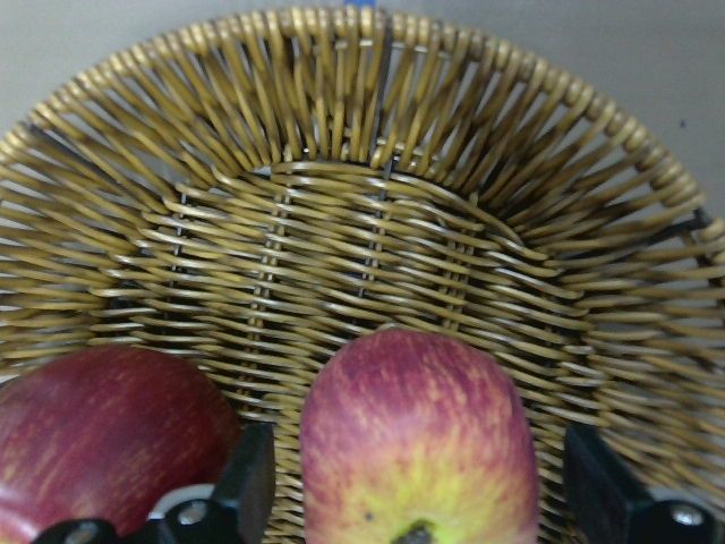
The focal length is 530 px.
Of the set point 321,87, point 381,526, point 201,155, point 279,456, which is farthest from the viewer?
point 279,456

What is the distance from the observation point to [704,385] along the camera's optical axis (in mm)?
161

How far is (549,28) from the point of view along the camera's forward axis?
17.1 centimetres

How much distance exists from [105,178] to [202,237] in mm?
37

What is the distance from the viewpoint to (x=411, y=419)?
124mm

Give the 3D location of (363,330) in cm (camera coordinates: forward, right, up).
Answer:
(19.2, -0.3, -2.1)

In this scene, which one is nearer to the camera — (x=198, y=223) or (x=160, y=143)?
(x=160, y=143)

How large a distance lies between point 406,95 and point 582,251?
0.245 ft

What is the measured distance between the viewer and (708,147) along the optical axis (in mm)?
176

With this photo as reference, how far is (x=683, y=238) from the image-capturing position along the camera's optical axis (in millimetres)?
145

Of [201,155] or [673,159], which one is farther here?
[201,155]

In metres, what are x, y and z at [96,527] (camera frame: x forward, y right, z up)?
(0.097, -0.051, -0.047)

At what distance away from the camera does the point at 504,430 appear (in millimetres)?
128

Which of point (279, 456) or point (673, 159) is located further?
point (279, 456)

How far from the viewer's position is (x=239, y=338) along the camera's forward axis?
0.637 ft

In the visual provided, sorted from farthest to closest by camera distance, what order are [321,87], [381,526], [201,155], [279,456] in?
[279,456] → [201,155] → [321,87] → [381,526]

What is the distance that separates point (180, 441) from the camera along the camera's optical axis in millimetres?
145

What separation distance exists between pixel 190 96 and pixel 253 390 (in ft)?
0.35

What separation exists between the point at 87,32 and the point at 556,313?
19.0cm

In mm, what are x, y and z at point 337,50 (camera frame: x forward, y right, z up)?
(144, -10, 60)

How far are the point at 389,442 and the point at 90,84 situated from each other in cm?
12.0

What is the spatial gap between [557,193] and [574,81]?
0.130 ft

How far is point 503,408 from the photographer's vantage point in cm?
13.2
